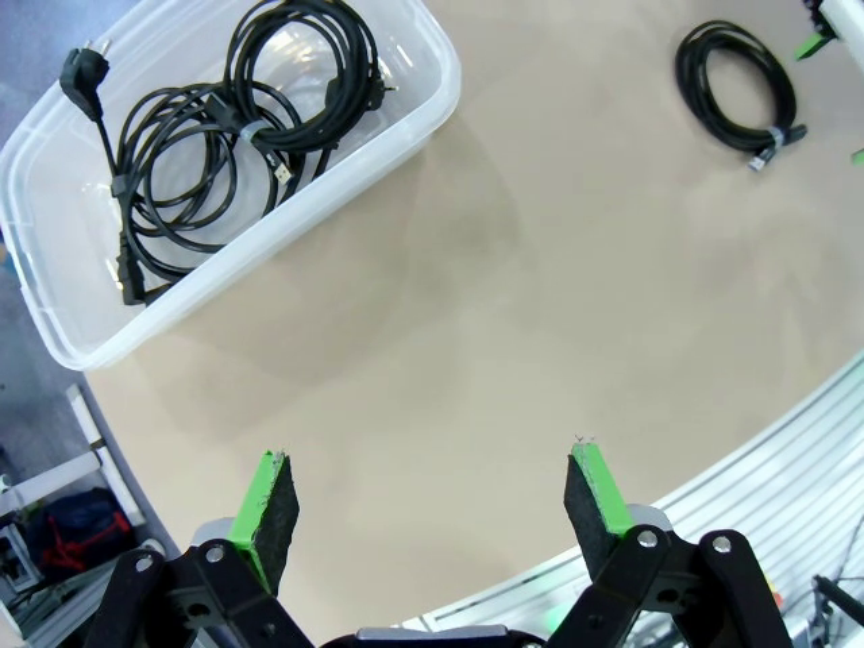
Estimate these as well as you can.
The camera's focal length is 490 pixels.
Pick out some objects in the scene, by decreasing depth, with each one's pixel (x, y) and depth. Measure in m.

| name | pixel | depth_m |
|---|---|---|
| dark blue bag | [69, 536] | 1.192 |
| coiled black cable | [691, 54] | 0.333 |
| clear plastic bin | [60, 219] | 0.323 |
| coiled black cable | [234, 110] | 0.312 |

